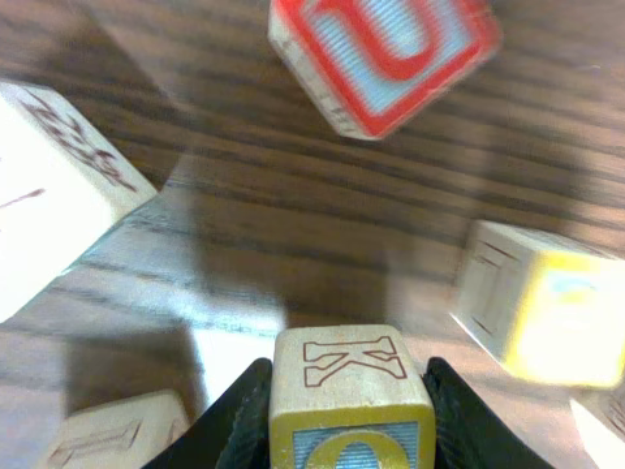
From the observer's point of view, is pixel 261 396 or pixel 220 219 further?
pixel 220 219

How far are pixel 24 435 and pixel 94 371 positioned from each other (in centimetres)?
2.6

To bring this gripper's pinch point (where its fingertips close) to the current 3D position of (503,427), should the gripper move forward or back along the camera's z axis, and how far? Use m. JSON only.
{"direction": "back", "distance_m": 0.033}

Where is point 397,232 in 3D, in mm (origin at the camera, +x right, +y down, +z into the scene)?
(23, -1, 113)

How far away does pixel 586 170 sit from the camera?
0.115m

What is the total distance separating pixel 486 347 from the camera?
0.333ft

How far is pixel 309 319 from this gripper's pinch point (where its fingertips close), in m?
0.025

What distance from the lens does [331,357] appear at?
0.277 feet

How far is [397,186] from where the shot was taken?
11.0 cm

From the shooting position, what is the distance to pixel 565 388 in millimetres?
134

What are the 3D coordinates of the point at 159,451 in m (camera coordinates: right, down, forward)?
(-0.034, 0.049, 0.097)

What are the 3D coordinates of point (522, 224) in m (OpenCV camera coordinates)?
(0.060, -0.003, 0.117)

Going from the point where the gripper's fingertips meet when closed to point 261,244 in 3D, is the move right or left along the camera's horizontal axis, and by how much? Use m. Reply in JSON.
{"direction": "left", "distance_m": 0.019}

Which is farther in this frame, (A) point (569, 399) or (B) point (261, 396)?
(A) point (569, 399)

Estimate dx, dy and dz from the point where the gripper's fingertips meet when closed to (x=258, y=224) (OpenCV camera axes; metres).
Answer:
(-0.020, -0.036, 0.014)

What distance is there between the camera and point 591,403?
0.434 feet

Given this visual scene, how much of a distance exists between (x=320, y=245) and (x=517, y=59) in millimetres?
70

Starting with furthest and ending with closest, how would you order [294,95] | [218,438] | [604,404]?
[604,404]
[294,95]
[218,438]

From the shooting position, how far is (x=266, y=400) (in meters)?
0.086

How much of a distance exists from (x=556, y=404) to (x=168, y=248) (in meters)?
0.131

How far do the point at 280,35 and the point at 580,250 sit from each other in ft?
0.272

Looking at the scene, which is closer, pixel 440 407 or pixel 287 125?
pixel 440 407

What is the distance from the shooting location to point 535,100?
0.355 feet

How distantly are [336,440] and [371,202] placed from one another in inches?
2.33

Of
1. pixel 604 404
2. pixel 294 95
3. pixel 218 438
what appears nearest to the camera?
pixel 218 438

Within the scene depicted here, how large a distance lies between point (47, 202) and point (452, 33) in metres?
0.074

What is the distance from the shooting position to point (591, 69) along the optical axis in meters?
0.108
